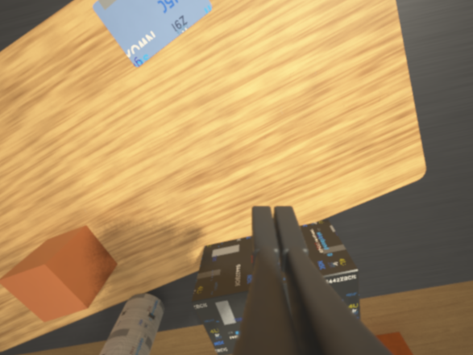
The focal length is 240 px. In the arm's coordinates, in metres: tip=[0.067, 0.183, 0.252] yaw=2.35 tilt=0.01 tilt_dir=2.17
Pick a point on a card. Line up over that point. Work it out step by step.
Card: at (149, 21)
Going straight down, the gripper lands at: (254, 129)
Offset right in the picture: about -0.091 m
Offset up in the picture: about 0.090 m
Picture right, in the arm's axes = (cos(yaw), sin(yaw)) = (cos(2.35), sin(2.35)) = (-0.703, 0.711)
Picture up, in the arm's axes = (-sin(yaw), cos(yaw)) = (-0.711, -0.703)
Move = offset right * picture right + offset up * picture up = -0.091 * (-0.703, 0.711) + 0.090 * (-0.711, -0.703) = (0.000, -0.128) m
New position = tip + move = (0.067, 0.183) + (0.000, -0.128) = (0.067, 0.055) m
Distance to move = sqrt(0.000^2 + (-0.128)^2) = 0.128 m
Lined up already (within 0.02 m)? 0.128 >= 0.02, so no
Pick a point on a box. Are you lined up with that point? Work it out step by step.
Box: at (236, 272)
Going straight down, the gripper lands at: (254, 129)
Offset right in the picture: about -0.018 m
Offset up in the picture: about -0.137 m
Picture right, in the arm's axes = (cos(yaw), sin(yaw)) = (cos(2.35), sin(2.35)) = (-0.703, 0.711)
Picture up, in the arm's axes = (-sin(yaw), cos(yaw)) = (-0.711, -0.703)
Move = offset right * picture right + offset up * picture up = -0.018 * (-0.703, 0.711) + (-0.137) * (-0.711, -0.703) = (0.110, 0.084) m
New position = tip + move = (0.067, 0.183) + (0.110, 0.084) = (0.177, 0.267) m
Distance to move = sqrt(0.110^2 + 0.084^2) = 0.138 m
Lined up (within 0.02 m)? 0.138 >= 0.02, so no
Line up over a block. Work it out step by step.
Block: at (61, 274)
Going straight down, the gripper lands at: (254, 129)
Offset right in the picture: about -0.194 m
Offset up in the picture: about -0.133 m
Picture right, in the arm's axes = (cos(yaw), sin(yaw)) = (cos(2.35), sin(2.35)) = (-0.703, 0.711)
Picture up, in the arm's axes = (-sin(yaw), cos(yaw)) = (-0.711, -0.703)
Move = offset right * picture right + offset up * picture up = -0.194 * (-0.703, 0.711) + (-0.133) * (-0.711, -0.703) = (0.231, -0.044) m
New position = tip + move = (0.067, 0.183) + (0.231, -0.044) = (0.298, 0.139) m
Distance to move = sqrt(0.231^2 + (-0.044)^2) = 0.235 m
Lined up already (within 0.02 m)? 0.235 >= 0.02, so no
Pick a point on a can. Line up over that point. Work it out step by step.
Can: at (129, 342)
Going straight down, the gripper lands at: (254, 129)
Offset right in the picture: about -0.142 m
Offset up in the picture: about -0.228 m
Picture right, in the arm's axes = (cos(yaw), sin(yaw)) = (cos(2.35), sin(2.35)) = (-0.703, 0.711)
Picture up, in the arm's axes = (-sin(yaw), cos(yaw)) = (-0.711, -0.703)
Move = offset right * picture right + offset up * picture up = -0.142 * (-0.703, 0.711) + (-0.228) * (-0.711, -0.703) = (0.262, 0.059) m
New position = tip + move = (0.067, 0.183) + (0.262, 0.059) = (0.329, 0.242) m
Distance to move = sqrt(0.262^2 + 0.059^2) = 0.269 m
Lined up already (within 0.02 m)? 0.269 >= 0.02, so no
